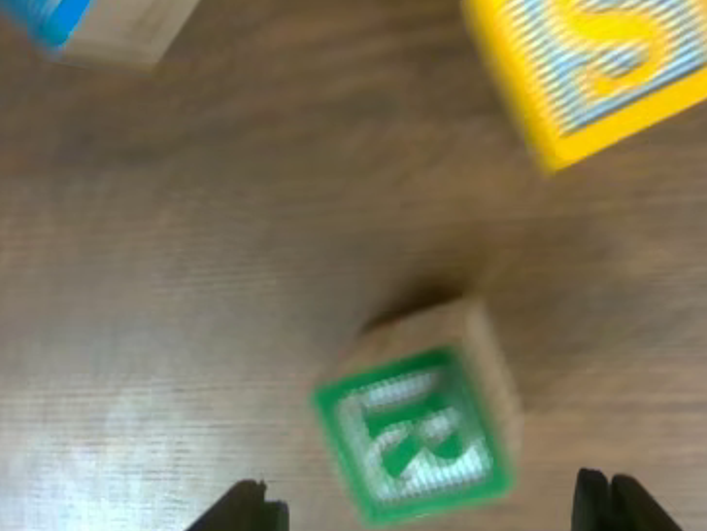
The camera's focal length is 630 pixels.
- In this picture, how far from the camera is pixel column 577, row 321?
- 131 mm
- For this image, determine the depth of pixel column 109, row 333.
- 162 mm
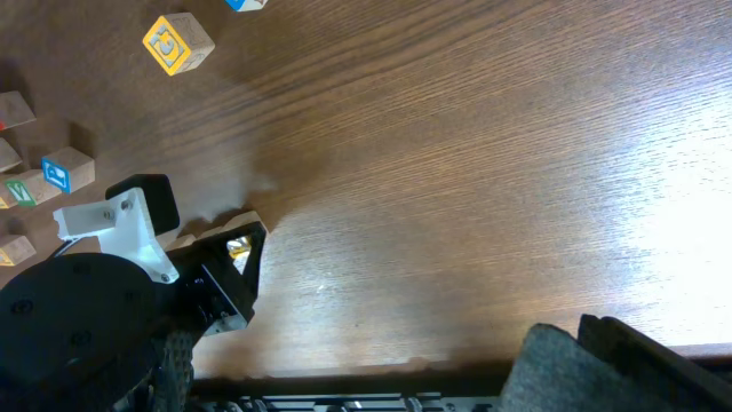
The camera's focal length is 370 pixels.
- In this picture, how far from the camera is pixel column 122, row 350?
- 71 mm
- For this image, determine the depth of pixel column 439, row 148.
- 281 mm
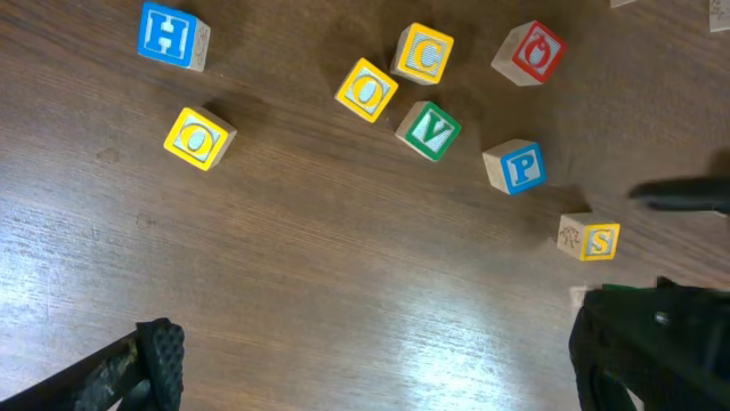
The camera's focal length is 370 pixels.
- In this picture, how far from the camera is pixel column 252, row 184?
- 276 mm
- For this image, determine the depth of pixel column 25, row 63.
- 238 mm
